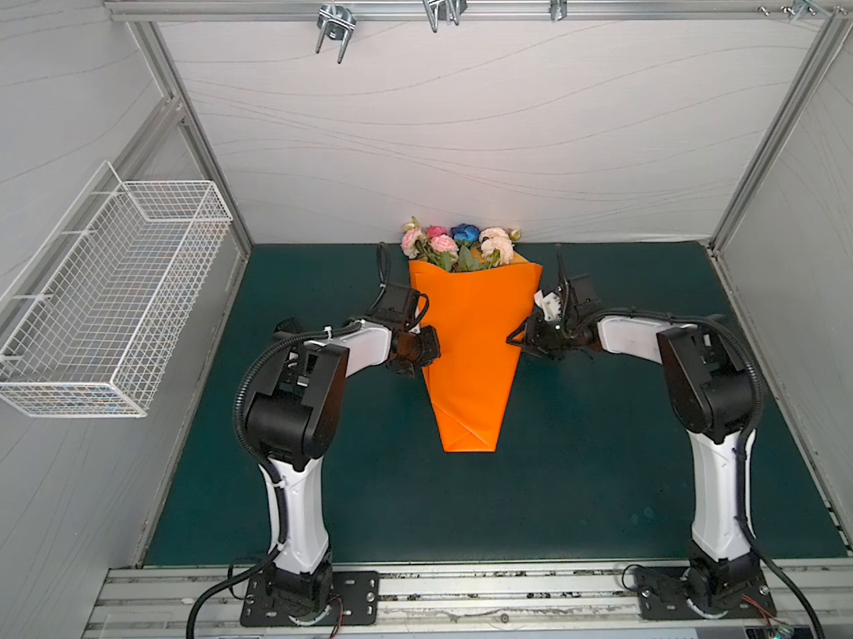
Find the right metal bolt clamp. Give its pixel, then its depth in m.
(804, 0), 0.784 m
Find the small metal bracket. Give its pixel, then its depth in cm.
(558, 3), 80.4 cm
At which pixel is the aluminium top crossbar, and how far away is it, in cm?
(121, 7), 79.1 cm
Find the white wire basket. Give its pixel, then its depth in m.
(95, 323), 0.696 m
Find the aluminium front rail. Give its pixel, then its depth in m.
(129, 599), 0.763 m
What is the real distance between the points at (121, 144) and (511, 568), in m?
0.943
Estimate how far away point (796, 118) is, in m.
0.990
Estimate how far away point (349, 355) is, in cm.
56.6
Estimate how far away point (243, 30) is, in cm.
88.4
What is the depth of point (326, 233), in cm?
123.2
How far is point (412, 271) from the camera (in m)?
1.121
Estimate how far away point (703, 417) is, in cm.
56.9
